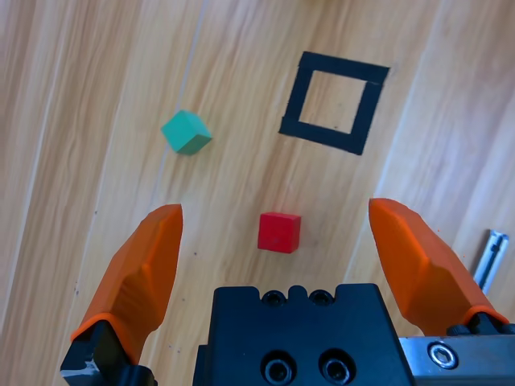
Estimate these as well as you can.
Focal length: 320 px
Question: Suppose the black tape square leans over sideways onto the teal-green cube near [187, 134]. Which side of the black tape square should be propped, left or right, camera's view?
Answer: left

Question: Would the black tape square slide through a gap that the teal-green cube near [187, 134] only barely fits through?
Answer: no

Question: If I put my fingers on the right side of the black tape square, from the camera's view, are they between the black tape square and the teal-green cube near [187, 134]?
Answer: no

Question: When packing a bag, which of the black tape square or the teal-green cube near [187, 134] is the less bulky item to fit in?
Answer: the teal-green cube

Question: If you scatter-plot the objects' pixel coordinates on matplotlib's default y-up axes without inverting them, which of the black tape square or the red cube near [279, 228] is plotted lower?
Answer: the black tape square

